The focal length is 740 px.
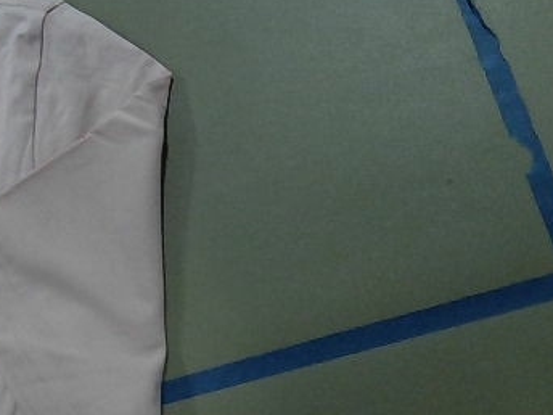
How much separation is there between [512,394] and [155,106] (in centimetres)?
19.6

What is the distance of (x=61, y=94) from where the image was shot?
36.1 cm

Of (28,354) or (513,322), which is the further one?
(28,354)

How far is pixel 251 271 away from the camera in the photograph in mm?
331

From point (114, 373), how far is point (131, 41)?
0.161 m

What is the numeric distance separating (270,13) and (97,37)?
0.088 m

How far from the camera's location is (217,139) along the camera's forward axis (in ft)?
1.130

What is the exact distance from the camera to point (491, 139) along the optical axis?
1.058ft

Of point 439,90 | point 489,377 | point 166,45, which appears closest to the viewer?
point 489,377

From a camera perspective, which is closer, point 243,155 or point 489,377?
point 489,377

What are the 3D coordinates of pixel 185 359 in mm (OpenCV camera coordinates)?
(-40, 68, 330)

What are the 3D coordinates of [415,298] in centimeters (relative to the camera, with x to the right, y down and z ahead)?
(5.7, 3.7, 31.7)

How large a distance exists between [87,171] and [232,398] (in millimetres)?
125

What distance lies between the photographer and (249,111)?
34.4 centimetres

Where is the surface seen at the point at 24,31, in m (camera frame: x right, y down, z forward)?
(-0.129, -0.091, 0.369)

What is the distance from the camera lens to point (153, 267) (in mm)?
338

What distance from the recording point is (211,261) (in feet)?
1.103

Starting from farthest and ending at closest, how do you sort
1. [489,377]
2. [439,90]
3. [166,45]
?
[166,45], [439,90], [489,377]

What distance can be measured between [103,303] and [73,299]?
0.016 metres

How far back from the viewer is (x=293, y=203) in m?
0.333

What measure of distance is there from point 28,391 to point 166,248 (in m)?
0.093

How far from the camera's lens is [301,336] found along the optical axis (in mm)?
323
